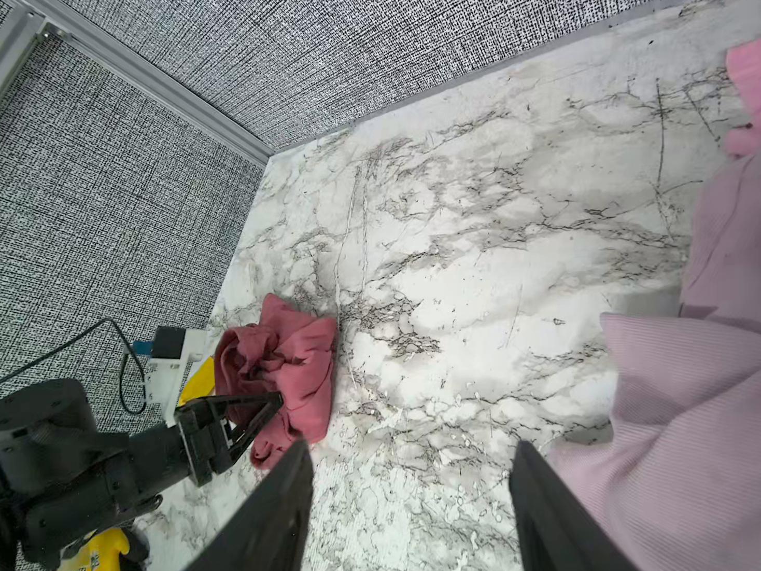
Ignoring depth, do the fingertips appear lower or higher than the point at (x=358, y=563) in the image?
higher

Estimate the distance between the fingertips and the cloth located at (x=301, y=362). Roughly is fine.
0.33 metres

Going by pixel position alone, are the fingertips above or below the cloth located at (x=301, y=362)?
below

